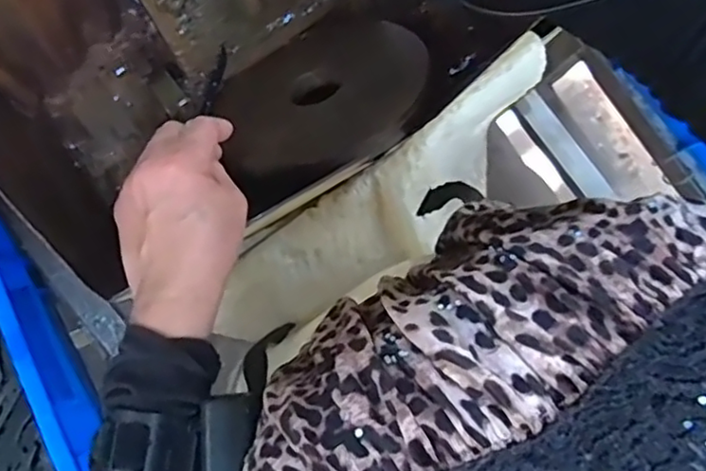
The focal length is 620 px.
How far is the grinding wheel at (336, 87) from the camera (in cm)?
54.6
